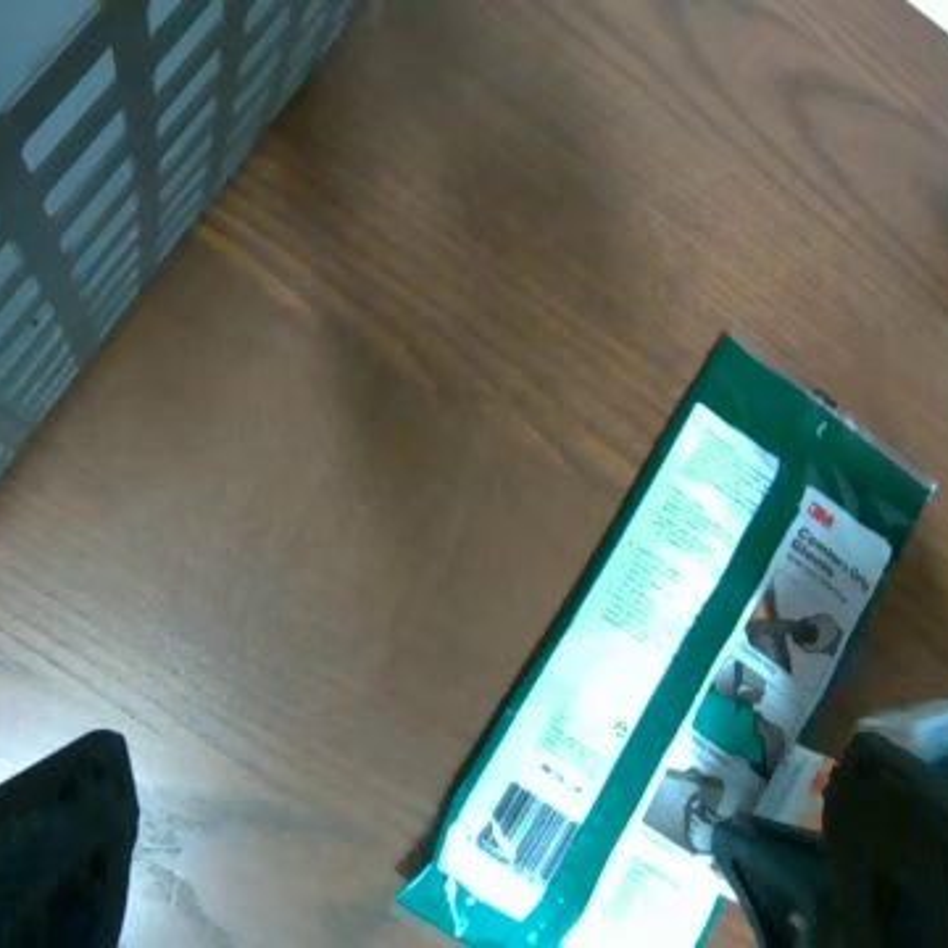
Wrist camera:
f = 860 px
1. In the real world, how wide is the barcode? Use mm. No need to be exact.
About 37 millimeters.
2. Say the depth of the barcode. Use mm. No need to be exact.
360 millimeters from the camera.
3. distance camera the package
Use mm. No need to be exact.
377 millimeters, roughly.
